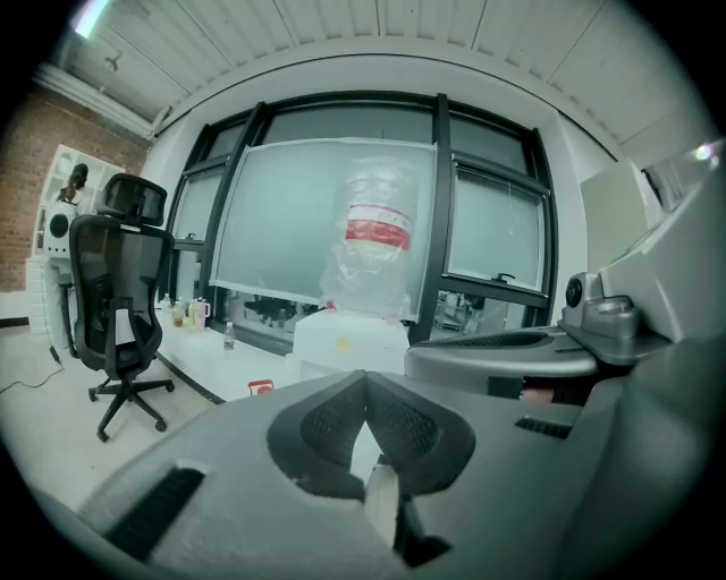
If I'm looking through this camera, how far away is point <487, 278>?
1. 135.3 cm 2. 93.3 cm

2. 93.3 cm

Point <366, 303> — depth?
1. 46.3 cm 2. 24.7 cm 3. 13.2 cm 4. 7.0 cm

1. 46.3 cm

Given 230 cm, is point <212, 341> nearer the camera than that?
1. Yes 2. No

1. Yes

Tell me how far it is between point <212, 341> and point <294, 303>.
1. 32.1 cm 2. 140.0 cm 3. 67.0 cm

3. 67.0 cm

Compute the depth of point <294, 303> in camera coordinates.
1. 114.2 cm 2. 215.9 cm

1. 114.2 cm

Find the real distance, not the image one, between point <264, 180> and point <487, 278>.
1. 381.6 cm 2. 174.1 cm

2. 174.1 cm

Kindly provide the distance between point <234, 313> and point <366, 303>.
1. 256.3 cm 2. 136.0 cm 3. 482.9 cm

2. 136.0 cm

